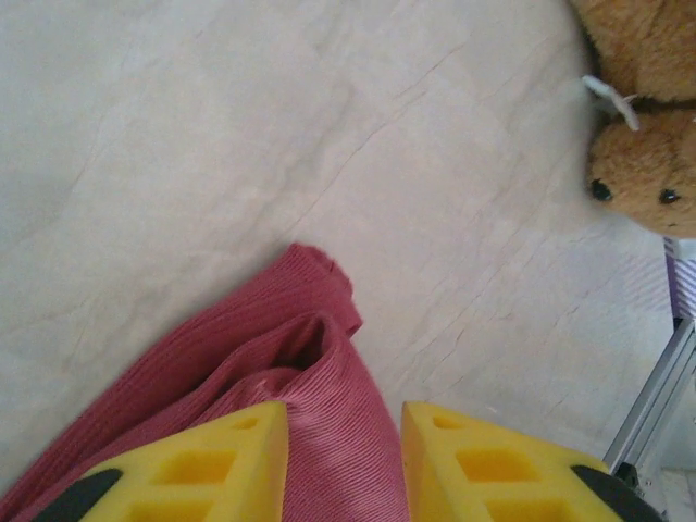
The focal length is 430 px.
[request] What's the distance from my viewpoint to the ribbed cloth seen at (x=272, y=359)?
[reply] 6.1 inches or so.
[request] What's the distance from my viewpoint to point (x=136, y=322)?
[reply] 5.7 inches or so.
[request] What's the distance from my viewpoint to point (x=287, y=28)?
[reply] 6.6 inches or so.
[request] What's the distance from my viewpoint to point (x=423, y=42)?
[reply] 8.3 inches or so.
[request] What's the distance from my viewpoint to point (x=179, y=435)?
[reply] 2.9 inches or so.
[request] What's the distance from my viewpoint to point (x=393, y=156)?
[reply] 8.1 inches or so.
